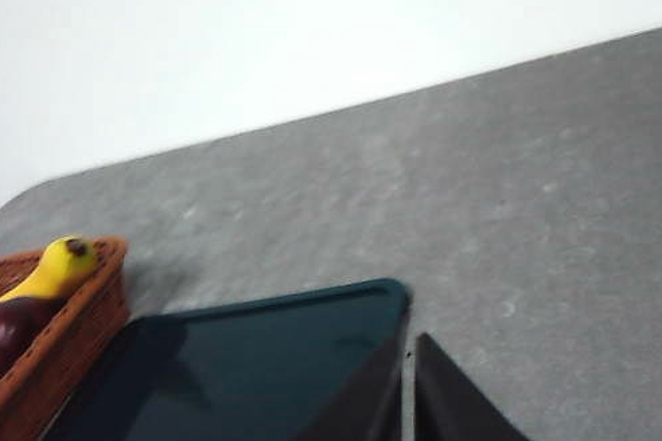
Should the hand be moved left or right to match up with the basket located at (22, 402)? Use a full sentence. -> The lateral correction needed for the basket located at (22, 402) is to the left.
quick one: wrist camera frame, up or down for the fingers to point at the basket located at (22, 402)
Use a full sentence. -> Seen from the hand camera, aiming at the basket located at (22, 402) calls for a shift down.
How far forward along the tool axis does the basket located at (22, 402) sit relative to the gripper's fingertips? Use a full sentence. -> Along the gripper's pointing direction, the basket located at (22, 402) lies ahead of the fingertips by 25.5 cm.
